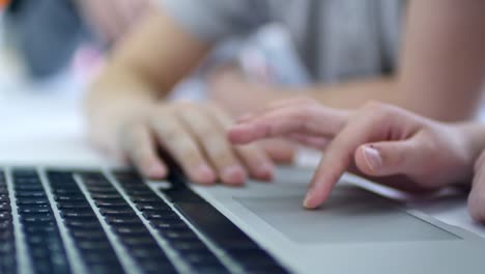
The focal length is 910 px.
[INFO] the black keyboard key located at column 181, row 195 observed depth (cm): 50
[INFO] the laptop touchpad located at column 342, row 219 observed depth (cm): 47
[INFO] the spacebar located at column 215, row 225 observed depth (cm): 43
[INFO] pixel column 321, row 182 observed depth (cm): 49
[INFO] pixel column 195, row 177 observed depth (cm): 55
